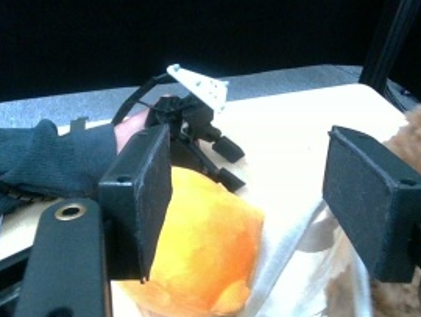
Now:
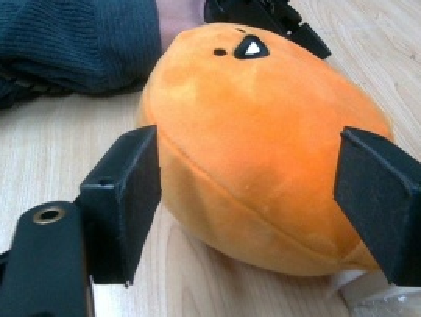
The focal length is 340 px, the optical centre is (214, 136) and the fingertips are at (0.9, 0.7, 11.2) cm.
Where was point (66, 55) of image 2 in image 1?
[55, 180]
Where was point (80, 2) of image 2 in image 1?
[64, 143]
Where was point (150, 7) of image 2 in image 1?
[111, 141]
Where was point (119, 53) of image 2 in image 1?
[91, 175]
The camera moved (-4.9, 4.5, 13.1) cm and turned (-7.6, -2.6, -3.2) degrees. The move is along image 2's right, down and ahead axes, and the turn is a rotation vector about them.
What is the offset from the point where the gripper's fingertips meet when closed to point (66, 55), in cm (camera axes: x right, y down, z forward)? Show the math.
Same point in image 1: (55, 180)
Lens distortion: small
Without the rotation = (55, 180) rotated by (7.6, 2.6, 3.2) degrees = (73, 126)
Disparity in y = 126 - 55 = 71 px
Pixels from centre = 126 - 136 = -10 px
Depth = (focal length × move down - pixels from centre × move ahead) / disparity = (340 × 4.5 - (-10) × 13.1) / 71 = (1530 - (-131)) / 71 = 1661 / 71 = 23.4 cm
Right of the camera = (x - centre x) × depth / focal length = (66 - 214) × 23.4 / 340 = -10.2 cm
Down from the camera = (y - centre y) × depth / focal length = (55 - 136) × 23.4 / 340 = -5.6 cm
Offset = (right, down, depth) - fingertips = (-10.2, -5.6, 23.4) - (0.9, 0.7, 11.2) = (-11.1, -6.3, 12.2) cm
Is that point where the fingertips would close? no
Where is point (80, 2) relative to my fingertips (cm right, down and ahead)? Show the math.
Same point in image 1: (64, 143)
Lens distortion: small
Without the rotation = (64, 143) rotated by (7.6, 2.6, 3.2) degrees = (82, 90)
Disparity in y = 90 - 2 = 88 px
Pixels from centre = 90 - 136 = -46 px
Depth = (focal length × move down - pixels from centre × move ahead) / disparity = (340 × 4.5 - (-46) × 13.1) / 88 = (1530 - (-602.6)) / 88 = 2132.6 / 88 = 24.2 cm
Right of the camera = (x - centre x) × depth / focal length = (80 - 214) × 24.2 / 340 = -9.5 cm
Down from the camera = (y - centre y) × depth / focal length = (2 - 136) × 24.2 / 340 = -9.5 cm
Offset = (right, down, depth) - fingertips = (-9.5, -9.5, 24.2) - (0.9, 0.7, 11.2) = (-10.4, -10.2, 13.0) cm
Is that point where the fingertips would close? no
